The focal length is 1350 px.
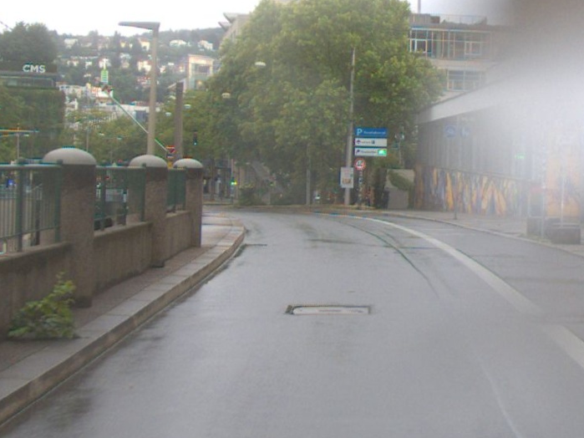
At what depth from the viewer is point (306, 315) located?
13.6 metres

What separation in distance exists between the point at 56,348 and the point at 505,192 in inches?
1600

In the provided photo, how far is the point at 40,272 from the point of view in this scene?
1155 cm

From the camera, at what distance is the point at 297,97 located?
79.3m

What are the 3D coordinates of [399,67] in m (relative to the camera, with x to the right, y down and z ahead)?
(6.37, -8.55, 79.43)

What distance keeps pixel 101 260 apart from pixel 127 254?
5.18 feet

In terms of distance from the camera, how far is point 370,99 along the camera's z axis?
7950cm

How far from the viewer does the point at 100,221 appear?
572 inches

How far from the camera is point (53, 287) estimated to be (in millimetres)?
12029

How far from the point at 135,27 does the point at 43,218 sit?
839cm

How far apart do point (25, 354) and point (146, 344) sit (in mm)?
1889

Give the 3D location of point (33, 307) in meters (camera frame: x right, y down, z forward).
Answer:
(-1.98, 0.64, 10.78)

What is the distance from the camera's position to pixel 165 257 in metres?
18.0

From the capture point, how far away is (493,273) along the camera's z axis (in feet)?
61.7

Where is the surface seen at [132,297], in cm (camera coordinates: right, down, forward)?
(-162, 77, 1419)

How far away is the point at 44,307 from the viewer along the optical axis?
35.4ft

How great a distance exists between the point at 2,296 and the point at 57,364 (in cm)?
102
